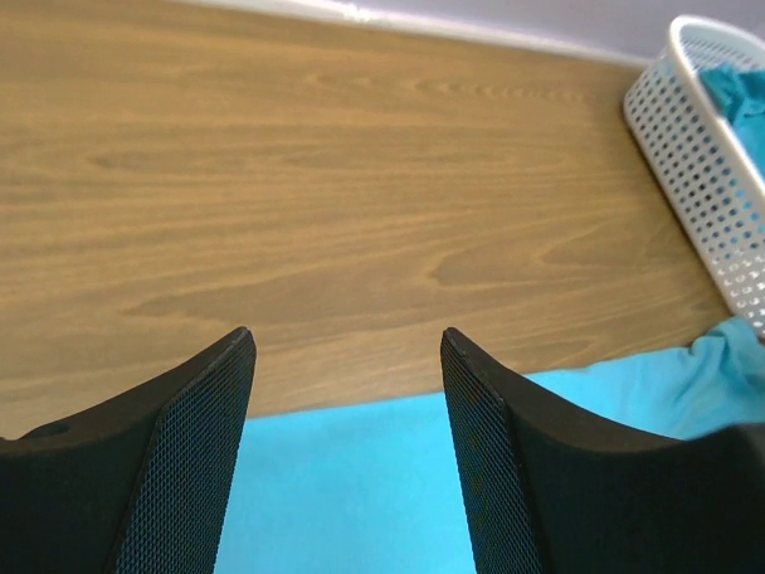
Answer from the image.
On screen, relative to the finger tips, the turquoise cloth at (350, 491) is lower.
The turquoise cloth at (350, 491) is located 14.2 cm from the end effector's fingertips.
